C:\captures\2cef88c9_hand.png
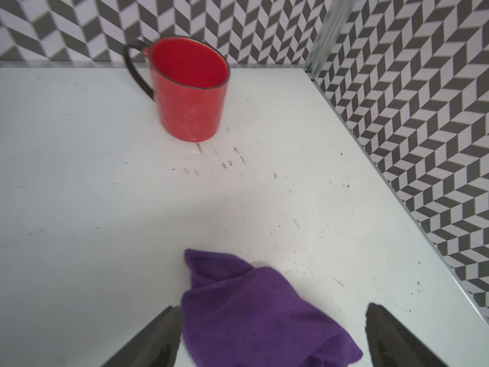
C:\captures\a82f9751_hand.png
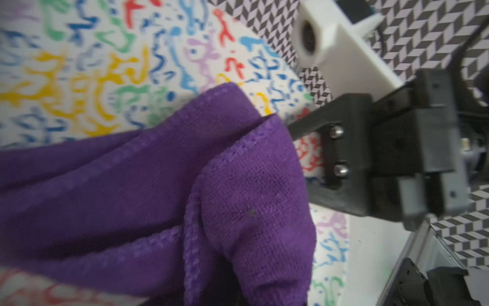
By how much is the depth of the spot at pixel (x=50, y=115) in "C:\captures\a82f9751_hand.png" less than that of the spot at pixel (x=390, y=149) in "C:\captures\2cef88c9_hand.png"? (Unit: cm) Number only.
34.4
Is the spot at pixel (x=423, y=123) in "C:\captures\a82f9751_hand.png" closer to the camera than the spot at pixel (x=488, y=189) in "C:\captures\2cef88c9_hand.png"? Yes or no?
Yes.
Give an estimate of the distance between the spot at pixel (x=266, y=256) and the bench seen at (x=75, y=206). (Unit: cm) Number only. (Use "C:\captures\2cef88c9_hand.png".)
21.8
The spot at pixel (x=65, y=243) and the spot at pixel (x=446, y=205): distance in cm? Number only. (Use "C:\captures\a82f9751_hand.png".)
16.0
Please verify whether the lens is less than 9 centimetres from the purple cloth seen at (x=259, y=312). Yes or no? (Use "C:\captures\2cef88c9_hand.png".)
No.
